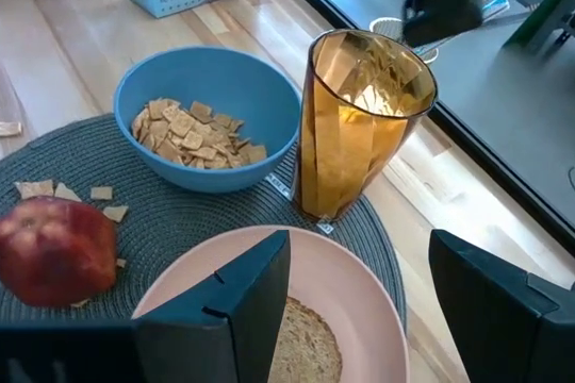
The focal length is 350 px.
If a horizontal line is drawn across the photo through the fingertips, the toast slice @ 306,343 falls below it.
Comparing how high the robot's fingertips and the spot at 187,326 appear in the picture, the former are higher.
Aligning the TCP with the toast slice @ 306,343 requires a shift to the left.
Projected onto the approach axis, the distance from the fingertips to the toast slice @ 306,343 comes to 4 in.
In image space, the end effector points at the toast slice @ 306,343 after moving down.
